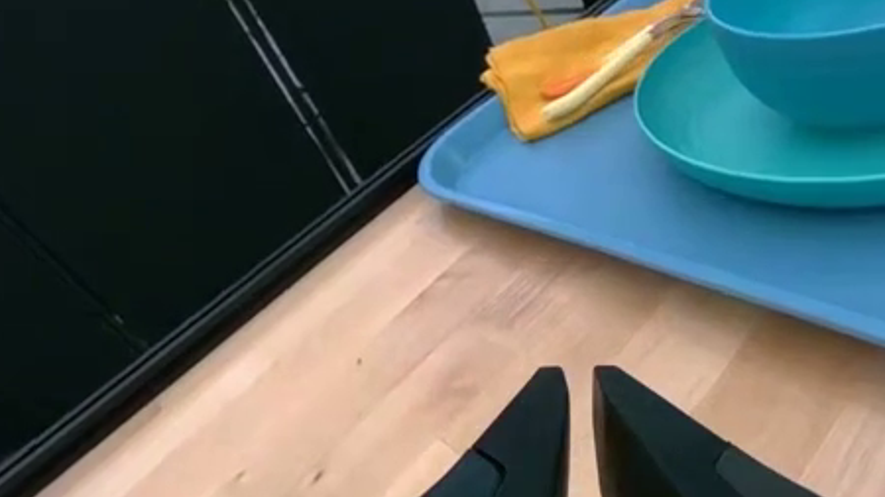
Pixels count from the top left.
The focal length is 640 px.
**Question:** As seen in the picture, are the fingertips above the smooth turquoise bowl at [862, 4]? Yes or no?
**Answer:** No

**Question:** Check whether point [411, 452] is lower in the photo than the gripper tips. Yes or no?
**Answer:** Yes

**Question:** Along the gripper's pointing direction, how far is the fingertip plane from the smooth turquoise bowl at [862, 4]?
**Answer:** 11.4 in

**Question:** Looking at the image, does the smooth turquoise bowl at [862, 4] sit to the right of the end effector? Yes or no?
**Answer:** Yes

